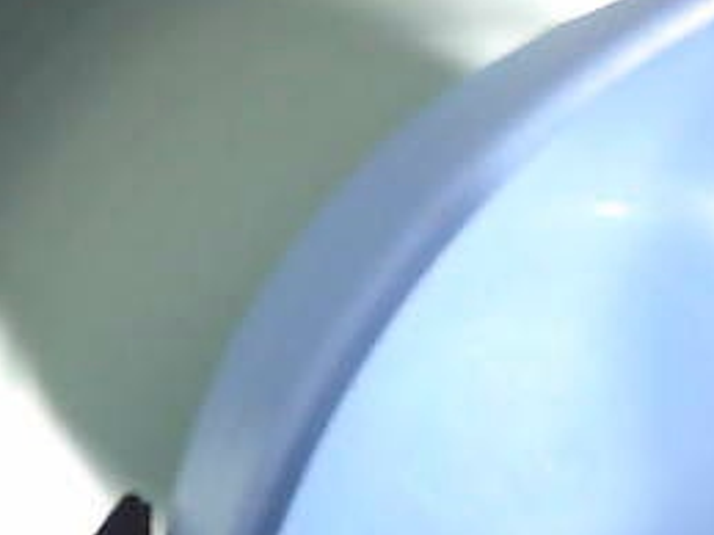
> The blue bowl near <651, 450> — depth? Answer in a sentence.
That's 17.7 centimetres.
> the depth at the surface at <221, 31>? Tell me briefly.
16.0 centimetres or so.
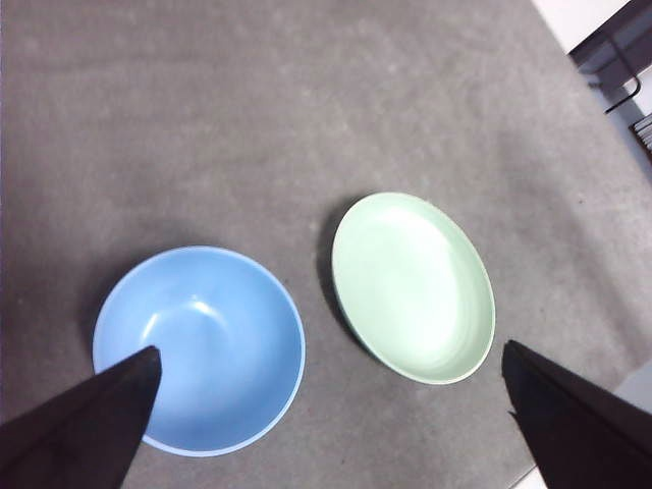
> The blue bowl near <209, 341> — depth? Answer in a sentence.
That's 36.0 centimetres.
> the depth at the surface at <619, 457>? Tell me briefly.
7.8 centimetres or so.
